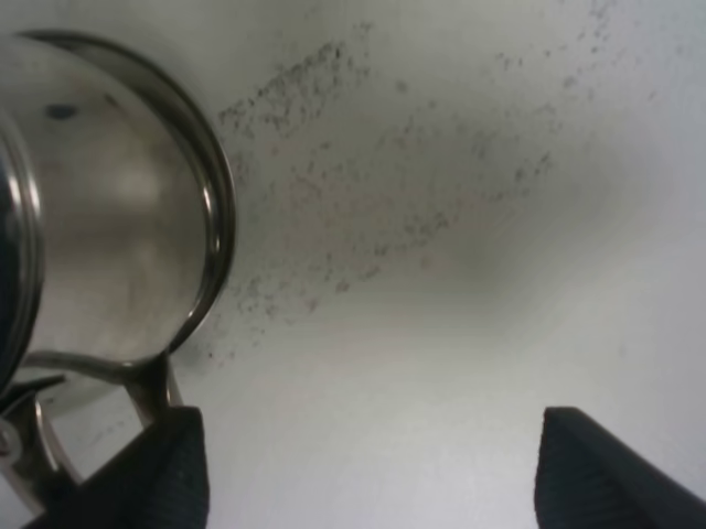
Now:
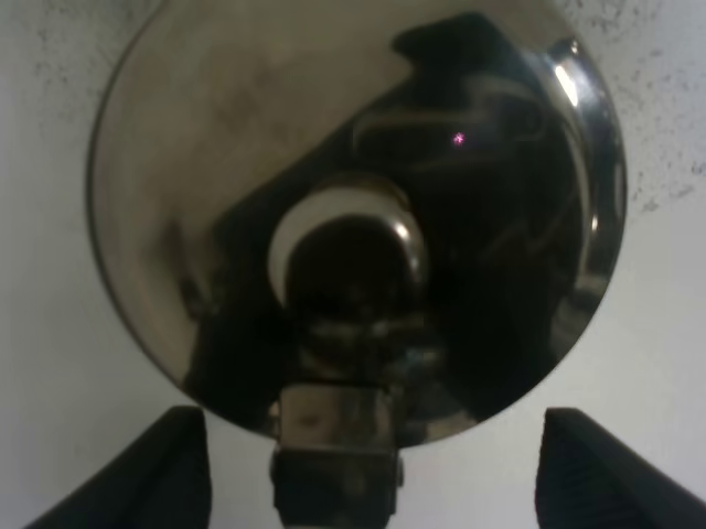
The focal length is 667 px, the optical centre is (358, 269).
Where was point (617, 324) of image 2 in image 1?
[333, 406]
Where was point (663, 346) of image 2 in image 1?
[381, 429]
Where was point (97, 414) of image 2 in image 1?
out of view
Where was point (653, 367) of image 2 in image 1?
[375, 452]
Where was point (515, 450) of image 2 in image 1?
out of view
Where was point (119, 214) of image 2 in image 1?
out of view
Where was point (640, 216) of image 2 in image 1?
[337, 296]
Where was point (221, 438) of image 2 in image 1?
out of view
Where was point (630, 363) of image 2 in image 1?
[352, 448]
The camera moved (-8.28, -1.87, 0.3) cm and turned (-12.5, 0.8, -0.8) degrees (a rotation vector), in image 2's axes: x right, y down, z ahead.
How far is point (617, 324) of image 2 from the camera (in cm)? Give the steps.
In image 1: (333, 406)
Lens distortion: small
Corrected for the turn = (333, 406) rotated by (12.5, -0.8, 0.8) degrees = (323, 258)
Shift in x = 323 - 617 = -294 px
Pixels from centre = 323 - 358 = -35 px
Depth = (focal length * move right - pixels from centre * move ahead) / shift = (667 * (-8.28) - (-35) * 0.3) / (-294) = (-5522.76 - (-10.5)) / (-294) = -5512.26 / (-294) = 18.7 cm
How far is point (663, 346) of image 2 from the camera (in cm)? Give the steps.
In image 1: (381, 429)
Lens distortion: small
Corrected for the turn = (381, 429) rotated by (12.5, -0.8, 0.8) degrees = (370, 281)
Shift in x = 370 - 663 = -293 px
Pixels from centre = 370 - 358 = 12 px
Depth = (focal length * move right - pixels from centre * move ahead) / shift = (667 * (-8.28) - 12 * 0.3) / (-293) = (-5522.76 - 3.6) / (-293) = -5526.36 / (-293) = 18.9 cm
